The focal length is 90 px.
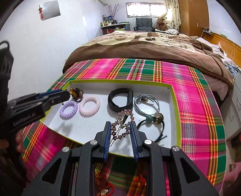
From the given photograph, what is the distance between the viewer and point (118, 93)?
223 mm

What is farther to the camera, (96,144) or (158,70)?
(158,70)

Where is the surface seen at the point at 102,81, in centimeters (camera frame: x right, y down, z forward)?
(-4.5, -4.1, 22.7)

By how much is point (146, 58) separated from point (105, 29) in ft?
7.92

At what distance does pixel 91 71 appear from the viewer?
0.34m

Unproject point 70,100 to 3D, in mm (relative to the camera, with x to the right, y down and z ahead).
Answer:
(-141, 7, 234)

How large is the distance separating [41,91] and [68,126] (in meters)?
1.38

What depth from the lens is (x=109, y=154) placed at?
131mm

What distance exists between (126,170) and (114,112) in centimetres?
11.4

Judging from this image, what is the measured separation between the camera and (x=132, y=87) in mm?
212

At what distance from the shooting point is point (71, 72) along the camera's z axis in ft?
1.18

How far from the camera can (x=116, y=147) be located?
5.44 inches

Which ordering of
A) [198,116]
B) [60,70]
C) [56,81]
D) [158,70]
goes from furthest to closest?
[60,70], [56,81], [158,70], [198,116]

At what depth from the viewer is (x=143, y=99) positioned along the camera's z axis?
19.7 cm

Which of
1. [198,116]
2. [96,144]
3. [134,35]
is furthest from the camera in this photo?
[134,35]

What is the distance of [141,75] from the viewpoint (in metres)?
0.27

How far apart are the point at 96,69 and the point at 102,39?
0.78 metres

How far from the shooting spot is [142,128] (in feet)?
0.51

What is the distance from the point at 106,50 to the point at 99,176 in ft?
2.50

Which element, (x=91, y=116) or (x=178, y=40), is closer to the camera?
(x=91, y=116)

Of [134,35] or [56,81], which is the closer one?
[56,81]

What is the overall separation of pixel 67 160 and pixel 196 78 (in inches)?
14.71

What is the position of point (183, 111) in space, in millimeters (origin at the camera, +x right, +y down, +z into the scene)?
(136, 29, 166)
